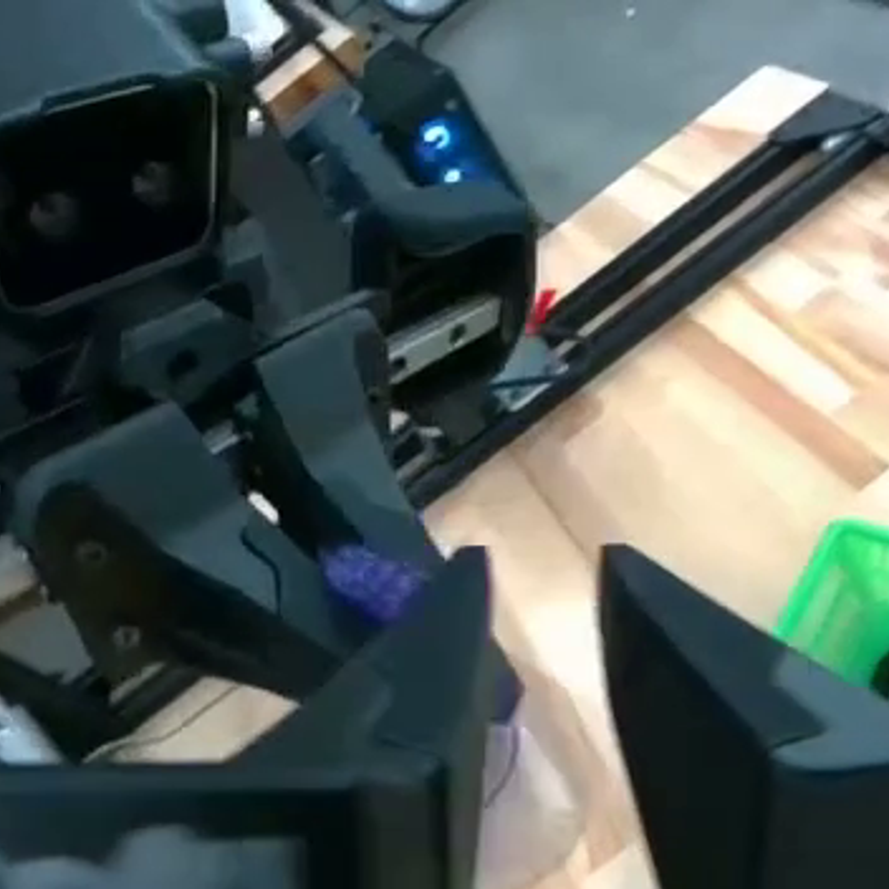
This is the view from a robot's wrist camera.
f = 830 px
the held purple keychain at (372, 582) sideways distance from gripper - 3 cm to the left.
